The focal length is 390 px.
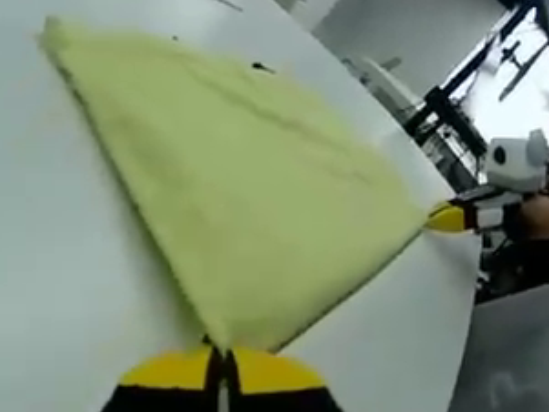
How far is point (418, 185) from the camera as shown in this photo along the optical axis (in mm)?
571

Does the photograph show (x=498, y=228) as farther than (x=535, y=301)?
Yes

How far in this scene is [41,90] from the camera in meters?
0.15

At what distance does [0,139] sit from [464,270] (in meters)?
0.49

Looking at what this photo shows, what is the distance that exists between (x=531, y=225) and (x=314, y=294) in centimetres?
38.7

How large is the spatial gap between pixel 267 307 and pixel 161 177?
7.3cm

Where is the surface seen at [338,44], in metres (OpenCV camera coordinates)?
(0.934, -2.195, 4.920)

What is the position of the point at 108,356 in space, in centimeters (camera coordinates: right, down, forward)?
(-4.8, 4.5, 10.0)

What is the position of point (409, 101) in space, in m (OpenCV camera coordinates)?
(0.840, -0.622, 2.186)

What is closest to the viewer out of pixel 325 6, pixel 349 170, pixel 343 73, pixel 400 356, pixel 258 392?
pixel 258 392

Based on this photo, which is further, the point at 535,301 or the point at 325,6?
the point at 325,6

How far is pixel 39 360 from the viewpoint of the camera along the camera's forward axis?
0.08 metres

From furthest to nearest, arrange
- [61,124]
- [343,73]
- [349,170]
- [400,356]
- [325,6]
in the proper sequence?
[325,6] → [343,73] → [349,170] → [400,356] → [61,124]

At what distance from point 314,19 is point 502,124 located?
2.63 m

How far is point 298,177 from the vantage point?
0.26m

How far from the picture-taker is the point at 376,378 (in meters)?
0.18

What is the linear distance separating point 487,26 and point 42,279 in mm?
5335

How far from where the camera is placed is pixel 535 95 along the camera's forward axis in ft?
12.06

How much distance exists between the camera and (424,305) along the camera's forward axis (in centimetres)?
28.4

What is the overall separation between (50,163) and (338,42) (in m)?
5.37

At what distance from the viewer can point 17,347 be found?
0.08 meters

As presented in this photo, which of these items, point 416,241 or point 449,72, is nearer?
point 416,241

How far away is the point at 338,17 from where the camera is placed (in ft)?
15.88
